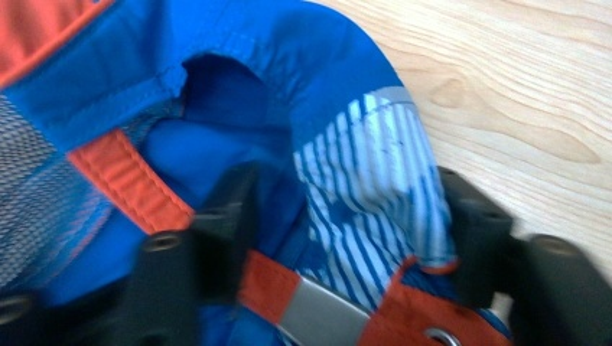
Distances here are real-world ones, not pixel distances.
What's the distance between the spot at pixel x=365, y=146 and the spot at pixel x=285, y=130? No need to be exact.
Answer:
Roughly 30 mm.
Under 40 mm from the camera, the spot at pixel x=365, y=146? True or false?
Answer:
false
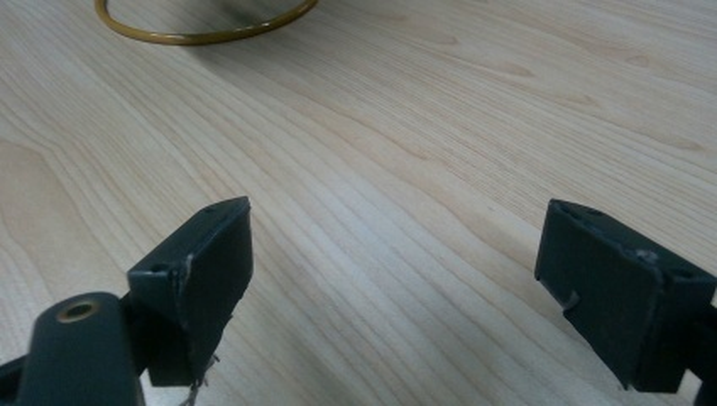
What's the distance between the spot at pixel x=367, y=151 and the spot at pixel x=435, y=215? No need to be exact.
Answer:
Roughly 44 mm.
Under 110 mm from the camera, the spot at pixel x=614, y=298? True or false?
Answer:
true
